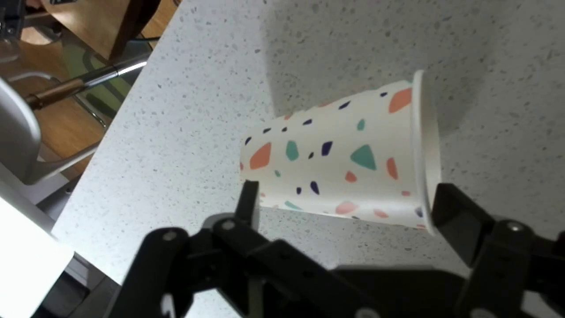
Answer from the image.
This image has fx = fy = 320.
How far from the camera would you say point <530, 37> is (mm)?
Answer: Around 176 millimeters
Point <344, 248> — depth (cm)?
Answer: Around 29.5 centimeters
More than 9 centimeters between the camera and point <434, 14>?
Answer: Yes
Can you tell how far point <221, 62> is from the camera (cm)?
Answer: Around 23.6 centimeters
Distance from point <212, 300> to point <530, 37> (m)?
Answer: Around 0.401 meters
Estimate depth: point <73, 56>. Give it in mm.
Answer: Around 1638 millimeters
